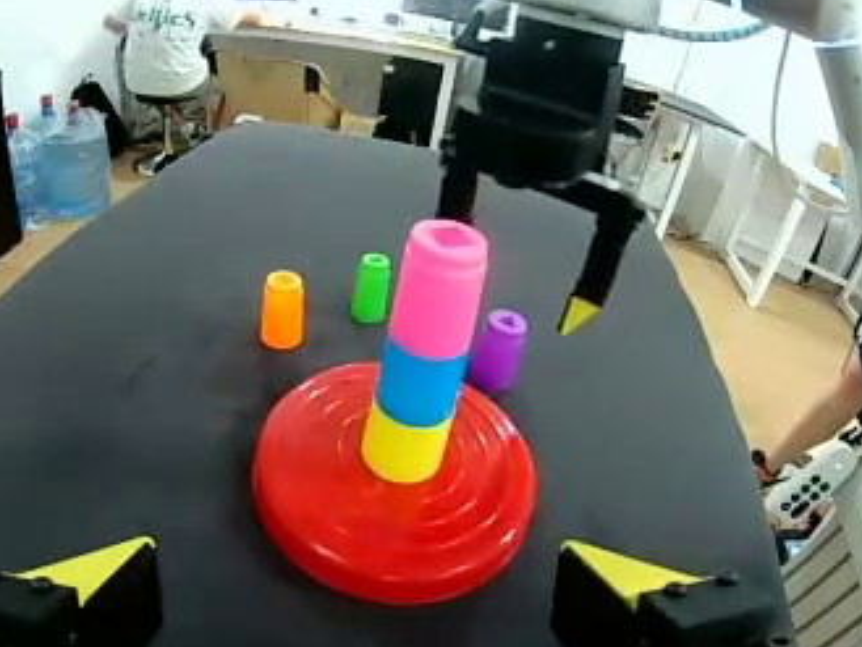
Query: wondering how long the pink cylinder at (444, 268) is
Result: About 2.5 inches
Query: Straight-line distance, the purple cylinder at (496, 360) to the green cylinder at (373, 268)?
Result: About 4.8 inches
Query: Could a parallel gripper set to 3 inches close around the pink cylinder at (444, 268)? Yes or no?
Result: Yes
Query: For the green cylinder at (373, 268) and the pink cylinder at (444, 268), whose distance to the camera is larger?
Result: The green cylinder
